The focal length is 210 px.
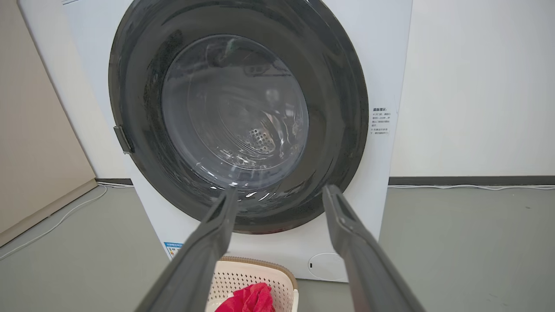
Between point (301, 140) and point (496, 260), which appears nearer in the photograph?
point (301, 140)

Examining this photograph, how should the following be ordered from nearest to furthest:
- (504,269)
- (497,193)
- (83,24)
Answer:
(83,24) < (504,269) < (497,193)

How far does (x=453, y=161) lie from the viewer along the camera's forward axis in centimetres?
93.2

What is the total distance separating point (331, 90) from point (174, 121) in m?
0.325

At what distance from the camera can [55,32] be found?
853 millimetres

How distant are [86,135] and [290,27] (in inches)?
51.18

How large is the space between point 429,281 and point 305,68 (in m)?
0.640

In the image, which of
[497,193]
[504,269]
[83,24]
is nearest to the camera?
[83,24]

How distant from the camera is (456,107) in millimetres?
834

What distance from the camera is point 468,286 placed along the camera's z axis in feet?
1.763

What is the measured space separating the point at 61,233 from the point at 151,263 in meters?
0.584

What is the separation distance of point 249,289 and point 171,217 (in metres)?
0.277

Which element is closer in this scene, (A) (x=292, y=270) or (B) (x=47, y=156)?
(A) (x=292, y=270)

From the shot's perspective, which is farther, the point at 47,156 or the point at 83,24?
the point at 47,156

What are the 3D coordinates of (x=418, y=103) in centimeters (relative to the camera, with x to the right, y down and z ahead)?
(57.1, -27.7, 84.6)

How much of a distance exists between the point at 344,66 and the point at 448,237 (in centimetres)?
71.8

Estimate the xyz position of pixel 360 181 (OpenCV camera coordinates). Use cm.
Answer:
(16.8, 1.9, 43.2)

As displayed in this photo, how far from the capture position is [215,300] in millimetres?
565

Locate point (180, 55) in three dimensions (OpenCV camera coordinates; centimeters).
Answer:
(-17.2, -20.6, 37.0)

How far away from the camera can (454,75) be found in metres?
0.775

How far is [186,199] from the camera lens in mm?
472

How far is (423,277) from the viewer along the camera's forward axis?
1.893 ft

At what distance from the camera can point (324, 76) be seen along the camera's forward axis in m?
0.324
